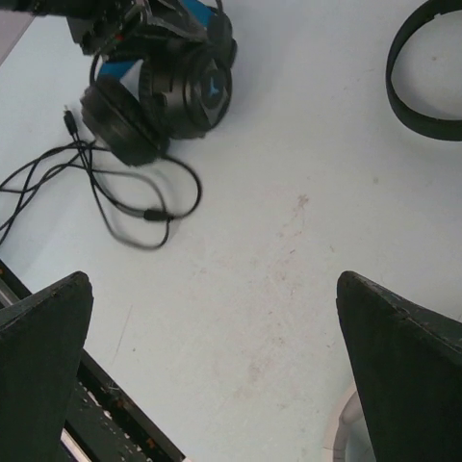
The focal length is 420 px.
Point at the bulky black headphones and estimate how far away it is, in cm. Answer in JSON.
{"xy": [181, 108], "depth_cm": 37.0}
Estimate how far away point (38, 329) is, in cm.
10.5
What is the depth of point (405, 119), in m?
0.381
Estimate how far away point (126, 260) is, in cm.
46.6
